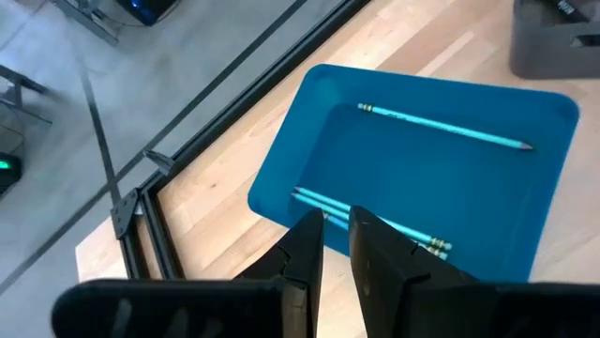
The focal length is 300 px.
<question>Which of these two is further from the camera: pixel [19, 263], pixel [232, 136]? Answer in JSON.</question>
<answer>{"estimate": "pixel [19, 263]"}</answer>
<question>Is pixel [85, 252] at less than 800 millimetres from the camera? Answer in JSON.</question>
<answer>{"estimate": true}</answer>
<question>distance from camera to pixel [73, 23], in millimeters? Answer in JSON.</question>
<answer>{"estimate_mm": 3203}</answer>
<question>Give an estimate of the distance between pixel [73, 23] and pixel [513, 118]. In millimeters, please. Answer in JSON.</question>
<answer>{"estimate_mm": 4225}</answer>
